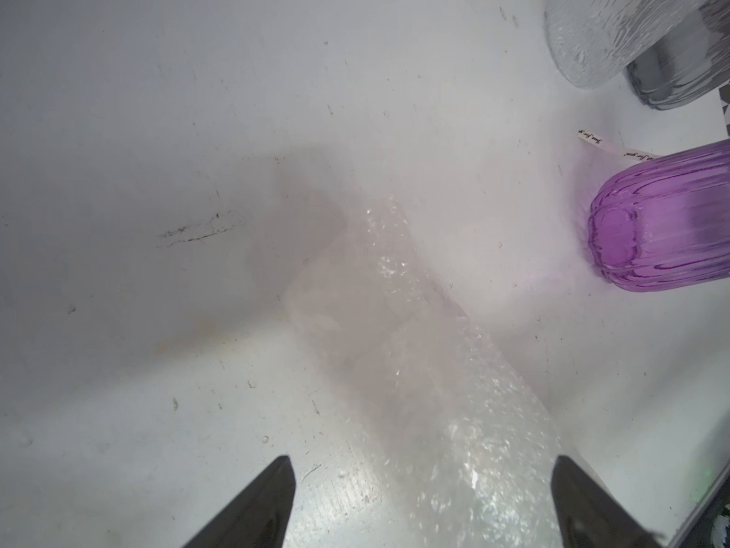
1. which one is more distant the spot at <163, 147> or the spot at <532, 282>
the spot at <532, 282>
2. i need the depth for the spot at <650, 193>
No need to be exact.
0.21m
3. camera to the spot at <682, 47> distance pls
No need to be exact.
0.26m
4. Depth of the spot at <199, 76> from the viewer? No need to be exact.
0.17m
